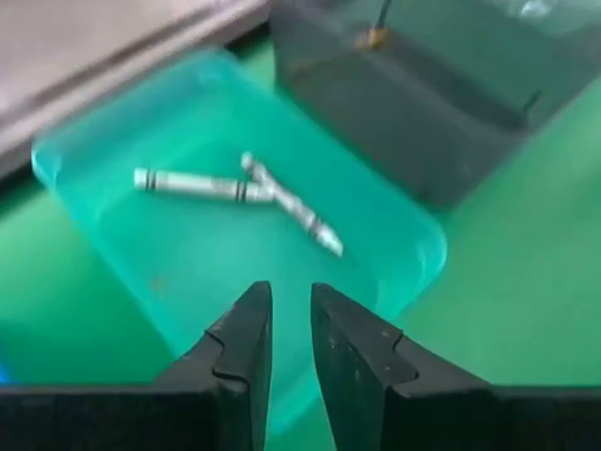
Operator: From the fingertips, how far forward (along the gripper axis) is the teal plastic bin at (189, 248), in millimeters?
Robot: The teal plastic bin at (189, 248) is 139 millimeters ahead.
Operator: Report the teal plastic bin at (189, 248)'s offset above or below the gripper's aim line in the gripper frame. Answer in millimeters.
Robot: The up/down offset of the teal plastic bin at (189, 248) from the tool axis, in gripper coordinates, is 43 millimeters down.
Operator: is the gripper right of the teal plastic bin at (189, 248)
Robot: Yes.
